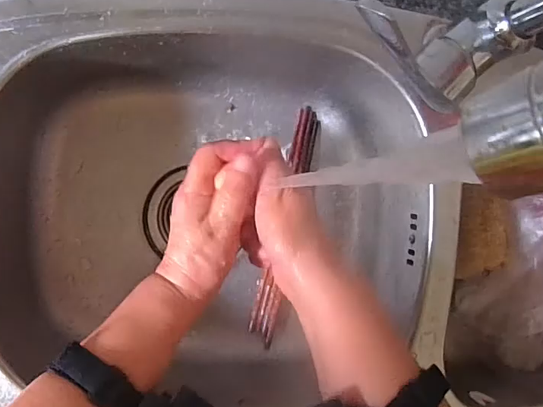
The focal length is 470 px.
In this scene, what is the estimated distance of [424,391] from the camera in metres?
0.27

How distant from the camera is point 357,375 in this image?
27.6 cm

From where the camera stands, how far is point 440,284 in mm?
378

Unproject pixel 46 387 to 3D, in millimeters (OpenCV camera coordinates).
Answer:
(-142, 115, 256)

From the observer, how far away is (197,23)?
1.130 feet

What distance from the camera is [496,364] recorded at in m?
0.50

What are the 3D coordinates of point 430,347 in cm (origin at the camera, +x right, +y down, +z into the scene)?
(14.3, 11.9, 38.0)

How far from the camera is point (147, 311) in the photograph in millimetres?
309

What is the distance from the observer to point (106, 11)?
330 millimetres

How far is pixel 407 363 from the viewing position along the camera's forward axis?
28.2 cm

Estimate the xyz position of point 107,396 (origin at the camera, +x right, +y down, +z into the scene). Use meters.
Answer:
(-0.102, 0.121, 0.265)

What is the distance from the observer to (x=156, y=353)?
11.66 inches

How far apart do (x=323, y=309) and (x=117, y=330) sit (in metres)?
0.14
